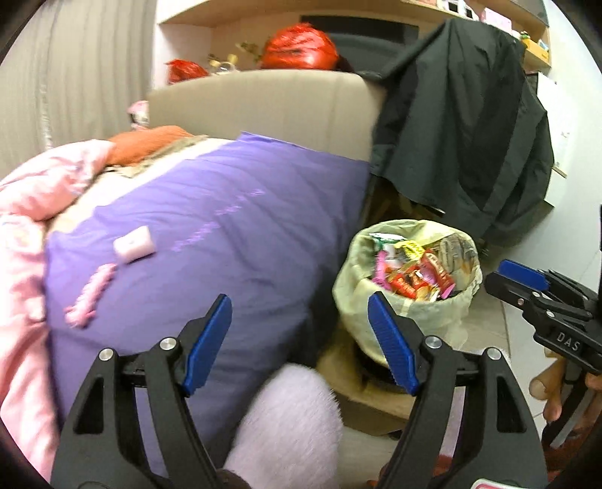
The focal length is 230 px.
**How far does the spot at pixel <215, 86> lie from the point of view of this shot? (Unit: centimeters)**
about 89.4cm

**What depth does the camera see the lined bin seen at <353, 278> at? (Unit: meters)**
about 0.318m

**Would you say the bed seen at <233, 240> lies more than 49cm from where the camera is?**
no

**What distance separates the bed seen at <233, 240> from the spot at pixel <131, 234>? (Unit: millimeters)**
about 196mm

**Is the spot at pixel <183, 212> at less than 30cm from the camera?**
no

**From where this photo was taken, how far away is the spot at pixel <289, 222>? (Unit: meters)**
about 0.440m

